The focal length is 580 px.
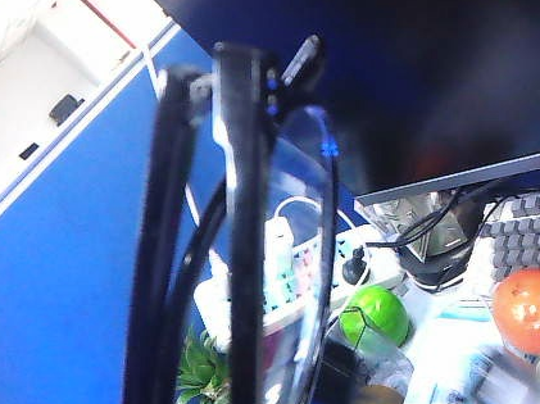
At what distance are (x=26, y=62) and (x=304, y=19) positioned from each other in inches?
272.11

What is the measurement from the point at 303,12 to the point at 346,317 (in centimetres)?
38.1

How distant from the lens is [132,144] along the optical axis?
0.775 metres

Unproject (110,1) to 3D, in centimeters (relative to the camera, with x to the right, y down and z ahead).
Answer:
(-186.0, -235.8, 709.0)

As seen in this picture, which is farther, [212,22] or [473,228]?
[473,228]

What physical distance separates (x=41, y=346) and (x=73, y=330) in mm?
37

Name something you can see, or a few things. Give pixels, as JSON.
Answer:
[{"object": "folded black glasses", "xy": [231, 281]}]

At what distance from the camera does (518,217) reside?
62.8 centimetres

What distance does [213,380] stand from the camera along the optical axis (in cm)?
70.0

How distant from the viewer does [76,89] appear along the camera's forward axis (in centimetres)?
687.8

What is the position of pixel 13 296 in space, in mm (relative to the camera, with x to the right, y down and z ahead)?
(-286, 107, 687)

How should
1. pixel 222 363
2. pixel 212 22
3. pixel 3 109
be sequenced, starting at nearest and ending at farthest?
pixel 212 22
pixel 222 363
pixel 3 109

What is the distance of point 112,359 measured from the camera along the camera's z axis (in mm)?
730

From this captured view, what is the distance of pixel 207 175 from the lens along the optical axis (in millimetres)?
801

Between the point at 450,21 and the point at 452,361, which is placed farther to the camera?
the point at 452,361

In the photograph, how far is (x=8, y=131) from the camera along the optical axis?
6526 mm

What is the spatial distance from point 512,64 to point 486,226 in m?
0.309

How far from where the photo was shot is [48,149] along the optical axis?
726mm
